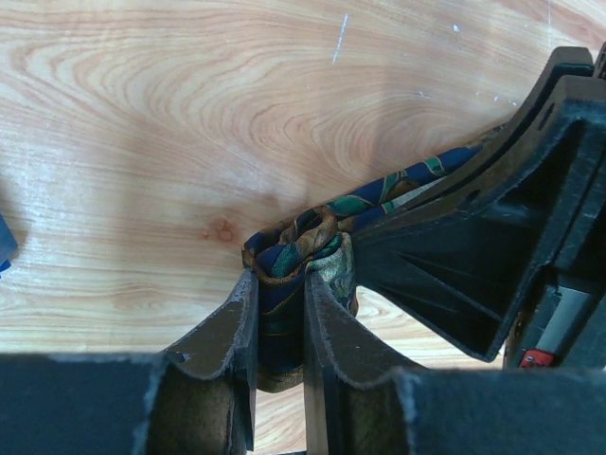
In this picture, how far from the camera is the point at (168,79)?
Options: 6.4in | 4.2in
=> 6.4in
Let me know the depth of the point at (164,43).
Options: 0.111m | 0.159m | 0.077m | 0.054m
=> 0.159m
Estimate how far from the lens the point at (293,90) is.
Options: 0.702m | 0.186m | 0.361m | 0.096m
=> 0.186m
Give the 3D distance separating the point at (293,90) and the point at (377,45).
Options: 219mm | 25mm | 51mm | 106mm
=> 51mm
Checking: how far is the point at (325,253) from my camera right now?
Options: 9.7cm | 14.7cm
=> 14.7cm
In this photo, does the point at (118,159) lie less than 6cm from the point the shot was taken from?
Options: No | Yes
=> No
